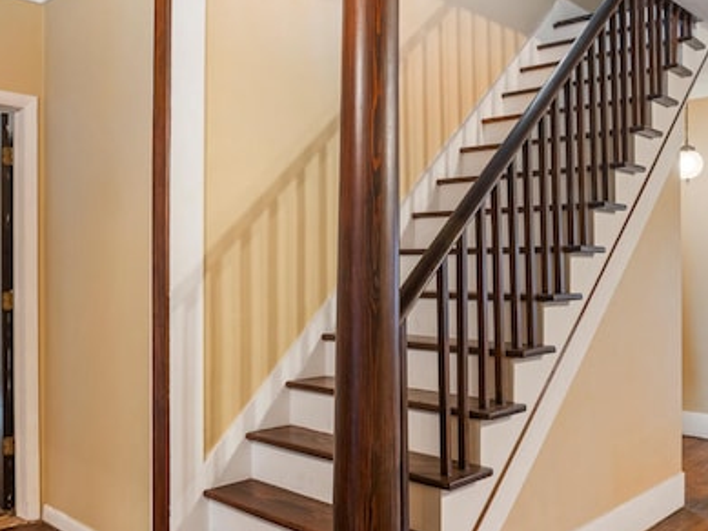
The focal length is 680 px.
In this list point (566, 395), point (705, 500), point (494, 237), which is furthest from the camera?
point (705, 500)

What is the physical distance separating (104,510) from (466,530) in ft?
5.20

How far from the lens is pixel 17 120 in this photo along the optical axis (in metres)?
3.26

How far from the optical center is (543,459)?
265 centimetres

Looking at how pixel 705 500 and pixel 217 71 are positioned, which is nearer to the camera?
pixel 217 71

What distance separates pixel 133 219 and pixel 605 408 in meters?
2.21

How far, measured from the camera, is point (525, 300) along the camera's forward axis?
2566 mm

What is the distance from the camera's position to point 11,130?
10.9ft

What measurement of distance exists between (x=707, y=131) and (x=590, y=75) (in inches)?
113

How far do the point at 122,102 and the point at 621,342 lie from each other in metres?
2.47

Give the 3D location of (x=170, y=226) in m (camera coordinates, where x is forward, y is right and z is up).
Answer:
(2.49, -0.68, 0.14)

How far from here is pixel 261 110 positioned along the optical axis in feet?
9.28

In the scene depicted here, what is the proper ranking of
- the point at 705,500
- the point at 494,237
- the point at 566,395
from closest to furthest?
the point at 494,237 → the point at 566,395 → the point at 705,500

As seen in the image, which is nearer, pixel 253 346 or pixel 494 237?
pixel 494 237

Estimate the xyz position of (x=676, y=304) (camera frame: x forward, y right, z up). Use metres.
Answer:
(3.70, 1.73, -0.21)

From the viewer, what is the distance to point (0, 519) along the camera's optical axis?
324cm

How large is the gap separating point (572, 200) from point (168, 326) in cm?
164

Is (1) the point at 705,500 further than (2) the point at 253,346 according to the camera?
Yes

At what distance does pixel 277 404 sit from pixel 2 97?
1.94m

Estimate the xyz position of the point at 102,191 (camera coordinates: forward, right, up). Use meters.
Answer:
(2.88, -1.08, 0.32)

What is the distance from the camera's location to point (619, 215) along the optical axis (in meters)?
3.05

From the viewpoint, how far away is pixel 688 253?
525cm

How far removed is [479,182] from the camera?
7.45 feet
